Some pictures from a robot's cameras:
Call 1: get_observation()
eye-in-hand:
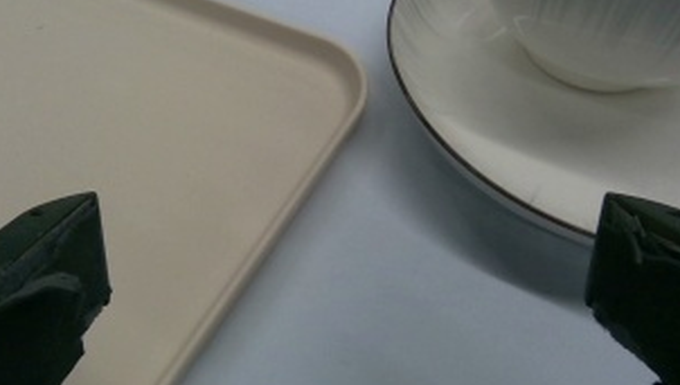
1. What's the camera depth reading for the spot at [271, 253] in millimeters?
177
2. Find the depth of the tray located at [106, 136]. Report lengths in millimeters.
203
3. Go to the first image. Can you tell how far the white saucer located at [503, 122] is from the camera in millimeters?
202
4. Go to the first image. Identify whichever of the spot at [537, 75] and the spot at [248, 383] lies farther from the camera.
spot at [537, 75]
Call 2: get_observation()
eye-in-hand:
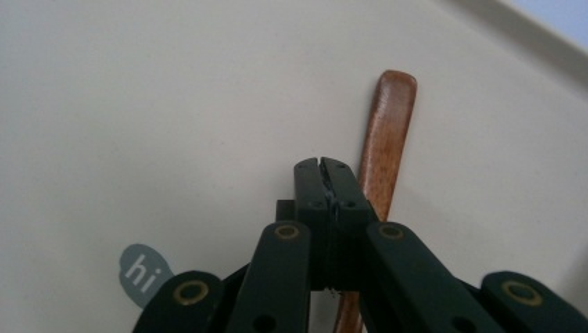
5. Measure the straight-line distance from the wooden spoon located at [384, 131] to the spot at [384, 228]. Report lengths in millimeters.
60
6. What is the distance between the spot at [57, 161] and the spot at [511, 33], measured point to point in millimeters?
208
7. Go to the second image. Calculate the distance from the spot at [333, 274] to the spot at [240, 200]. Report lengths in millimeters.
58
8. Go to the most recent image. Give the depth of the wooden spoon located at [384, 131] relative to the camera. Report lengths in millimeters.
123
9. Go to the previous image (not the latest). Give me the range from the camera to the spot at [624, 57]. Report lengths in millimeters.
163
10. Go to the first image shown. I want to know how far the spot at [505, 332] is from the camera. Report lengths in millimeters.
164
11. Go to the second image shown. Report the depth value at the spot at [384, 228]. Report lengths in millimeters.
73
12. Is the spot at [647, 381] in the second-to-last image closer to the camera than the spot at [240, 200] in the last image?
no
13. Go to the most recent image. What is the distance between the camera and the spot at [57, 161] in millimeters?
133
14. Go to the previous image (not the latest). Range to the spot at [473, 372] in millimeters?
157
